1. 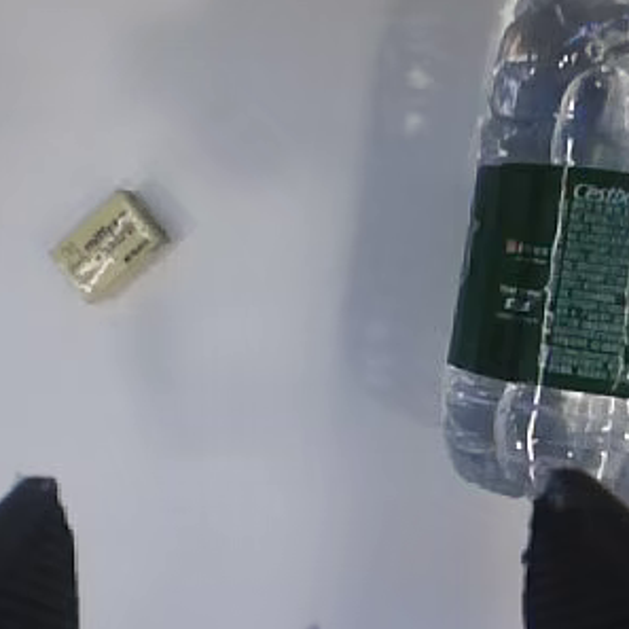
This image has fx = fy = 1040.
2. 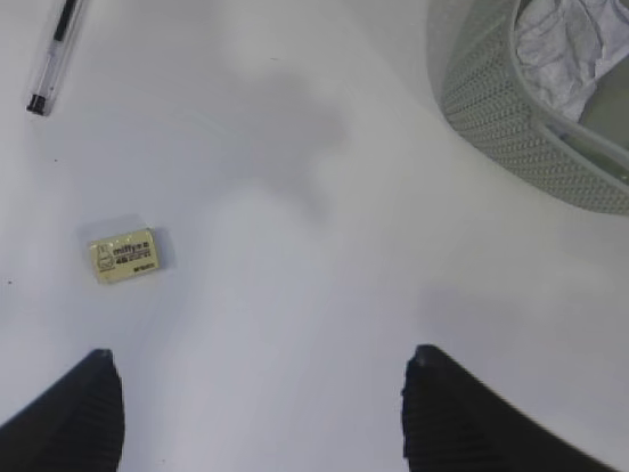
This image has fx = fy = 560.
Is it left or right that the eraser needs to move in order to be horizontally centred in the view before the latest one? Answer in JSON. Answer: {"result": "right"}
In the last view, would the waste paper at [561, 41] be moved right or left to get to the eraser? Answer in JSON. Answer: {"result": "left"}
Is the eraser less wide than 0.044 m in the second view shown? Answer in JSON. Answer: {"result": true}
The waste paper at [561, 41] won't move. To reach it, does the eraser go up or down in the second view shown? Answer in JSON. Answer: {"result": "up"}
